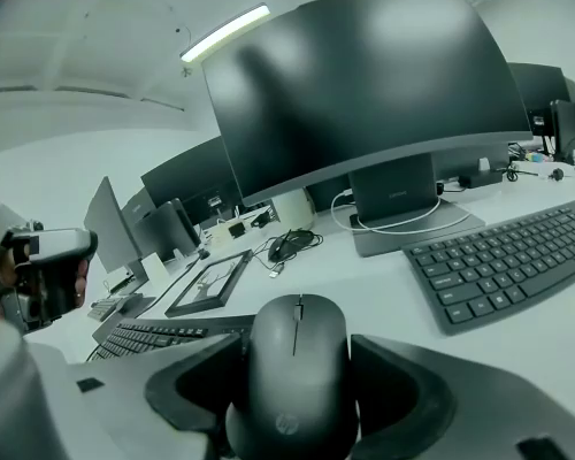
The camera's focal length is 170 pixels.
the surface at (297,130) or the dark mouse @ (296,384) farther away ... The surface at (297,130).
lens-to-surface at (239,244) distance ... 52.1 cm.
the surface at (280,276) camera distance ... 29.0 cm.
d_depth(the surface at (165,142), the surface at (413,254)) ... 226.3 cm.
measured depth of the surface at (380,192) ... 31.0 cm.
measured depth of the surface at (175,112) ... 280.9 cm.
